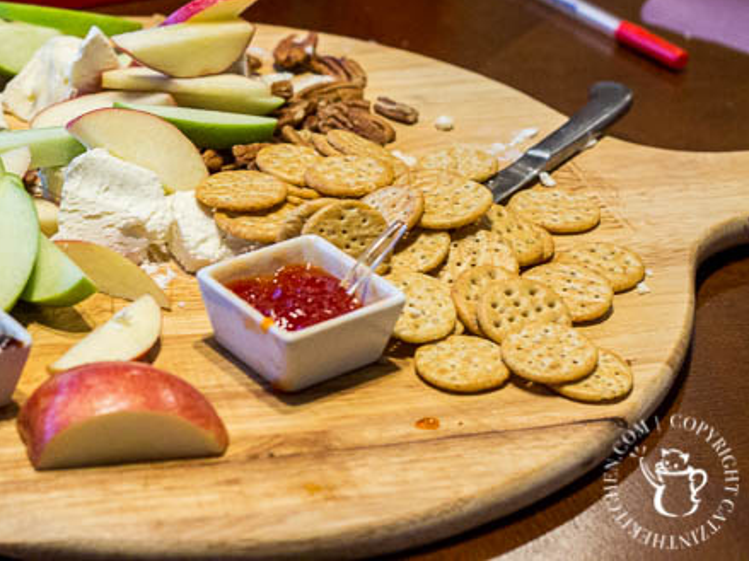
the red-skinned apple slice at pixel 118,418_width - 3.4 cm
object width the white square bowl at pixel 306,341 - 7.0 cm
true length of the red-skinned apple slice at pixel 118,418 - 6.9 cm
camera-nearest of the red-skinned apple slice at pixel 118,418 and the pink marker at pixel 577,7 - the red-skinned apple slice
